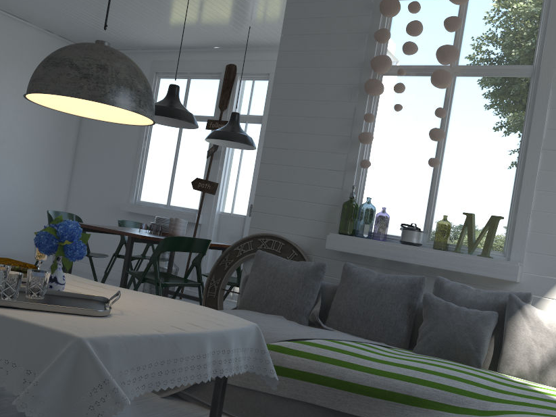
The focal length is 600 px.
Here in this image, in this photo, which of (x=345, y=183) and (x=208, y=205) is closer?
(x=345, y=183)

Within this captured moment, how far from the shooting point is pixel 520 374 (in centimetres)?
355

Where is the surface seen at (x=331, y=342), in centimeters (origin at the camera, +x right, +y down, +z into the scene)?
(33, 83, 370)

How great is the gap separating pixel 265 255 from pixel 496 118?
80.5 inches

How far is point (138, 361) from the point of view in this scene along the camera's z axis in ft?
7.27

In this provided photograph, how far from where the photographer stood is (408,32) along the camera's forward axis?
4788 mm

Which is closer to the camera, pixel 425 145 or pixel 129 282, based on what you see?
pixel 425 145

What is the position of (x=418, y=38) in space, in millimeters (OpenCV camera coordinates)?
(1145, -1386, 4920)

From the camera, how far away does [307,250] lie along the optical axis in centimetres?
513

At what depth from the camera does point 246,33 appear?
7967 mm

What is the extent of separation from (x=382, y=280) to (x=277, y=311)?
80 centimetres

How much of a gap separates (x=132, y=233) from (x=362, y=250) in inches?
87.2

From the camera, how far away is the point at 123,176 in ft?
31.3

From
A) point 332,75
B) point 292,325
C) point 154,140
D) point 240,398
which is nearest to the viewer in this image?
point 240,398

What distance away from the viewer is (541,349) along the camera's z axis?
352 centimetres

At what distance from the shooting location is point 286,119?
17.7 feet

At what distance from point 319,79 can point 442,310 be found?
2.37 metres

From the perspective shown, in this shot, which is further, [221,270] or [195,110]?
[195,110]

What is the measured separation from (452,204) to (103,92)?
2.96 meters

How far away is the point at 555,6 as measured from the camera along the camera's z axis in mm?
4348

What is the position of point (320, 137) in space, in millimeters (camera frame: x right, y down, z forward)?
(367, -612, 5189)

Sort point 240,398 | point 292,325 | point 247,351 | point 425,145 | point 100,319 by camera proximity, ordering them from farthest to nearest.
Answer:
point 425,145 > point 292,325 > point 240,398 > point 247,351 > point 100,319

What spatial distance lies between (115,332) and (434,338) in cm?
232
